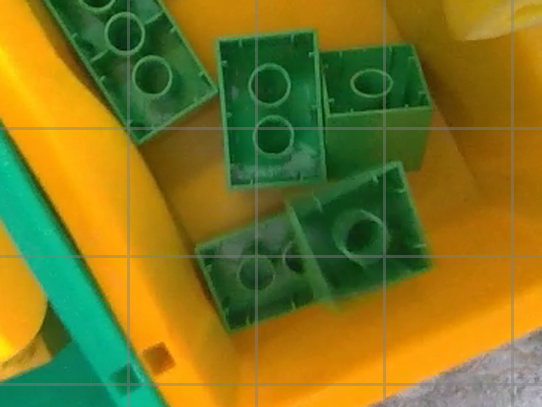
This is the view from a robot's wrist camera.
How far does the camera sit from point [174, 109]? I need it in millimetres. around 189 mm
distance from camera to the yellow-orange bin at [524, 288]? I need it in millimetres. around 138 mm
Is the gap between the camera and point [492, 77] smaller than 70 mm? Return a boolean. false
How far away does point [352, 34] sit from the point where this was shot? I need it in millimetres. around 204 mm
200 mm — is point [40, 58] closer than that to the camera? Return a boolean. true
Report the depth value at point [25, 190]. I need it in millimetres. around 133 mm
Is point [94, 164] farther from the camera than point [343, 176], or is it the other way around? point [343, 176]
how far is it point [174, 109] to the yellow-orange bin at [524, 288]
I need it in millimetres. around 115 mm
